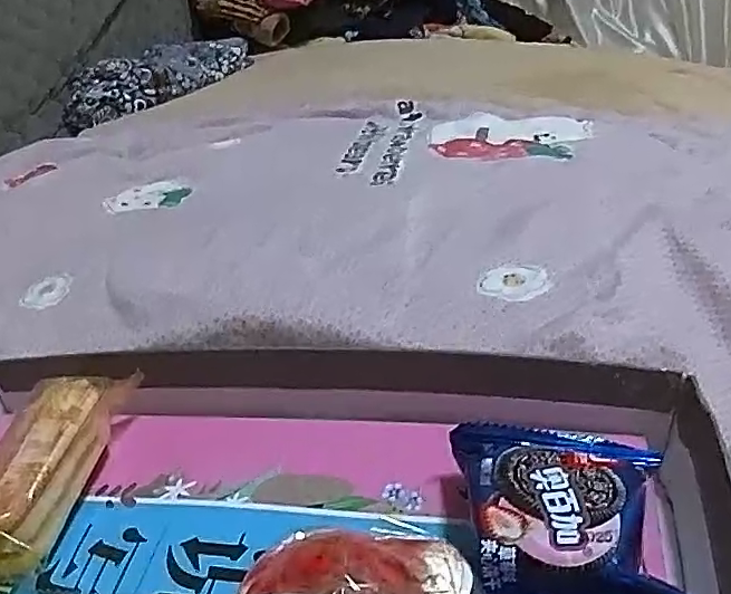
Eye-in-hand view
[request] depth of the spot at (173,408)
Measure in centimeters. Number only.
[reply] 27.8
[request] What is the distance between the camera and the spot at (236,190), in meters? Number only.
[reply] 0.506
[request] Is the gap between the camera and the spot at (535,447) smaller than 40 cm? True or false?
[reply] true
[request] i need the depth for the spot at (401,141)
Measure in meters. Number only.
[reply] 0.591
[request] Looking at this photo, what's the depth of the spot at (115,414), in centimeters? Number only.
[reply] 26.0
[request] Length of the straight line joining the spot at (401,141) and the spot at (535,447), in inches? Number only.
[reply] 16.7
